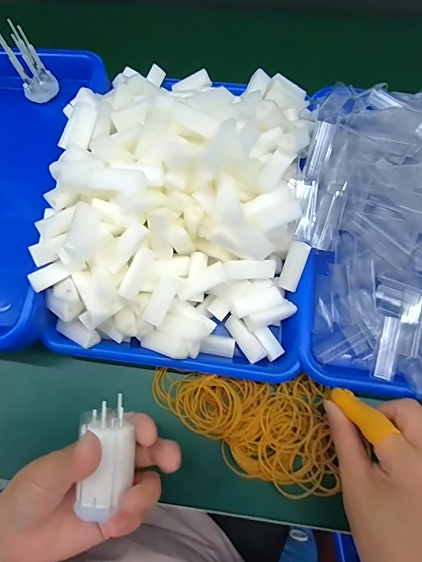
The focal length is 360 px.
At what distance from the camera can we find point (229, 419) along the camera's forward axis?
1.033 feet

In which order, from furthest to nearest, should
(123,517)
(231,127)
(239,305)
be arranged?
(239,305)
(231,127)
(123,517)

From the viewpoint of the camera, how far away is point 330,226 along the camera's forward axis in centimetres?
34.2

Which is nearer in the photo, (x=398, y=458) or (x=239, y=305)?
(x=398, y=458)

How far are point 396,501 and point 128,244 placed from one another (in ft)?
0.87

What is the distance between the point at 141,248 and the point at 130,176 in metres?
0.06

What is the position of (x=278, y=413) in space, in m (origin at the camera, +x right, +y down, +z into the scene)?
(0.058, 0.115, 0.318)

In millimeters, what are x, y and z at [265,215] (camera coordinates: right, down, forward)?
(46, -57, 307)

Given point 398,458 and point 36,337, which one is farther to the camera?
point 36,337

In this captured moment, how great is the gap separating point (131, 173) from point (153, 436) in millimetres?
195

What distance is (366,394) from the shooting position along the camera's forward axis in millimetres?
314

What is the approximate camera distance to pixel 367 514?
10.06 inches

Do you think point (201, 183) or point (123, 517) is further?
point (201, 183)

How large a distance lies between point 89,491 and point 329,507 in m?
0.20

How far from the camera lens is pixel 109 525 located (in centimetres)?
26.6

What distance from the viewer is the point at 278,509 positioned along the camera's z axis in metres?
0.31

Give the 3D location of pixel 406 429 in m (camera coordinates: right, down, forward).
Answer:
(0.137, 0.104, 0.262)

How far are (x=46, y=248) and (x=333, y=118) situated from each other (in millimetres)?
313

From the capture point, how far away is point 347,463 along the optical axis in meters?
0.28

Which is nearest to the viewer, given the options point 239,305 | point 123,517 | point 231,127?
point 123,517

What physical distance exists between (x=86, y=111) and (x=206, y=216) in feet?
0.48

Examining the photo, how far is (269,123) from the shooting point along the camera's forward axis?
1.047ft

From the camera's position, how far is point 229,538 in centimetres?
42.4
